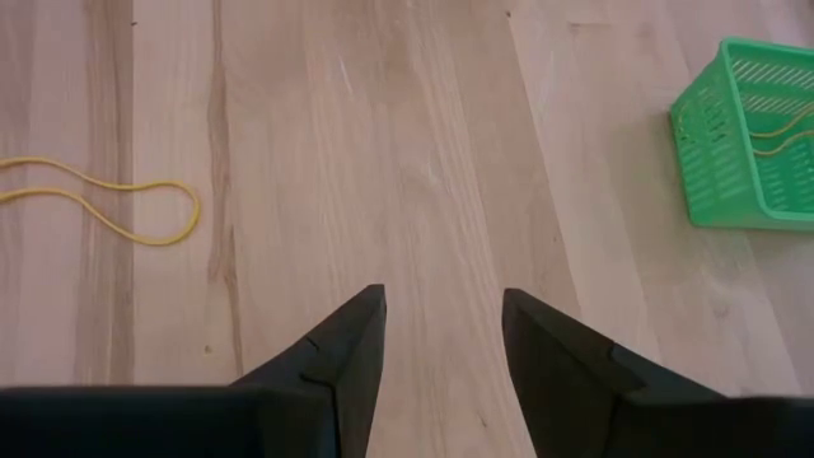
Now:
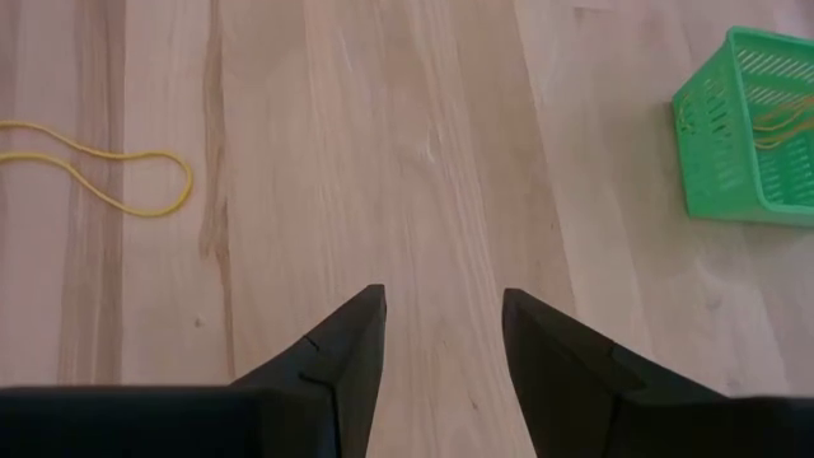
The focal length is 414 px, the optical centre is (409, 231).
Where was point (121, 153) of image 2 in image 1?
[130, 184]
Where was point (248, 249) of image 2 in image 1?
[256, 274]
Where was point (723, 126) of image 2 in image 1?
[722, 135]
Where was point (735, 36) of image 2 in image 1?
[729, 47]
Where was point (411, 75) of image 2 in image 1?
[410, 96]
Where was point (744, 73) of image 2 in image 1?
[740, 82]
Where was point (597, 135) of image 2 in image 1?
[596, 147]
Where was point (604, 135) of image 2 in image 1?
[604, 147]
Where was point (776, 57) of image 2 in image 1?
[772, 66]
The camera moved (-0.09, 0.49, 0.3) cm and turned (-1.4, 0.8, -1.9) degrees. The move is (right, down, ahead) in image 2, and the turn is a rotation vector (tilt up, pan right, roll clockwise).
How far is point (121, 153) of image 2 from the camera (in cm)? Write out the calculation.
Match in image 1: (130, 184)
Lens distortion: small
With the camera's turn undone = (130, 184) rotated by (1.4, -0.8, 1.9) degrees = (122, 164)
Parallax in y = 164 - 153 = 11 px
Pixels from centre = 164 - 231 = -67 px
Depth = (focal length * move down - pixels from centre * move ahead) / parallax = (414 * 0.49 - (-67) * 0.3) / 11 = (202.86 - (-20.1)) / 11 = 222.96 / 11 = 20.3 cm
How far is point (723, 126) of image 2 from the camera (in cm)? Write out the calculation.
Match in image 1: (722, 135)
Lens distortion: small
With the camera's turn undone = (722, 135) rotated by (1.4, -0.8, 1.9) degrees = (718, 136)
Parallax in y = 136 - 126 = 10 px
Pixels from centre = 136 - 231 = -95 px
Depth = (focal length * move down - pixels from centre * move ahead) / parallax = (414 * 0.49 - (-95) * 0.3) / 10 = (202.86 - (-28.5)) / 10 = 231.36 / 10 = 23.1 cm
